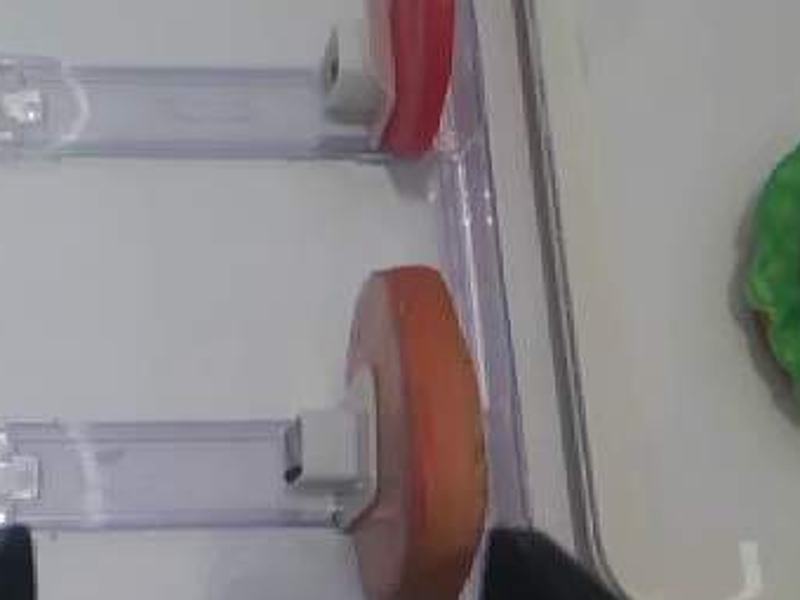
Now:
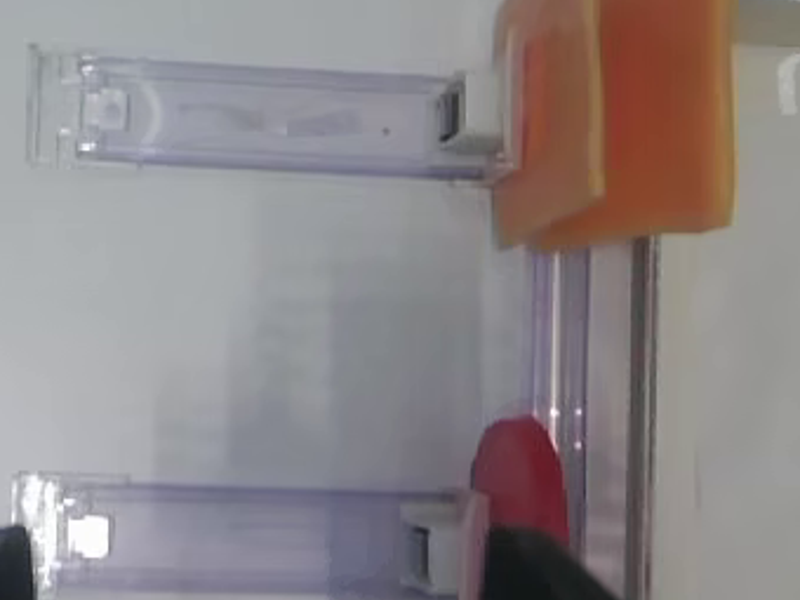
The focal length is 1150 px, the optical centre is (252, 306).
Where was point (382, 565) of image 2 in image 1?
[303, 131]
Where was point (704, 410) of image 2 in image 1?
[585, 0]
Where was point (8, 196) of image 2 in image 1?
out of view
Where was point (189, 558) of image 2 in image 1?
[119, 129]
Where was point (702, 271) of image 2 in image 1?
out of view
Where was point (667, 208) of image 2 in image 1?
out of view
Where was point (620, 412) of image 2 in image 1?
out of view
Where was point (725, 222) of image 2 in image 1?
out of view
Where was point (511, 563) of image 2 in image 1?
on the gripper
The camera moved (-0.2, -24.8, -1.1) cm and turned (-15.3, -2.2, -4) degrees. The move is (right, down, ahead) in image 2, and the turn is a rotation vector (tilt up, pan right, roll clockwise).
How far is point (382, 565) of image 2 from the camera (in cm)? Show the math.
Same point in image 1: (303, 131)
Lens distortion: small
Without the rotation = (303, 131) rotated by (15.3, 2.2, 4) degrees = (378, -200)
Parallax in y = -200 - 565 = -765 px
Pixels from centre = -200 - 306 = -506 px
Depth = (focal length · move down - pixels from centre · move ahead) / parallax = (1150 · (-24.8) - (-506) · (-1.1)) / (-765) = (-28520 - 556.6) / (-765) = -29076.6 / (-765) = 38.0 cm
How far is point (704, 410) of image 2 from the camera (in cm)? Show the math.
Same point in image 1: (585, 0)
Lens distortion: small
Without the rotation = (585, 0) rotated by (15.3, 2.2, 4) degrees = (710, -340)
Parallax in y = -340 - 410 = -750 px
Pixels from centre = -340 - 306 = -646 px
Depth = (focal length · move down - pixels from centre · move ahead) / parallax = (1150 · (-24.8) - (-646) · (-1.1)) / (-750) = (-28520 - 710.6) / (-750) = -29230.6 / (-750) = 39.0 cm
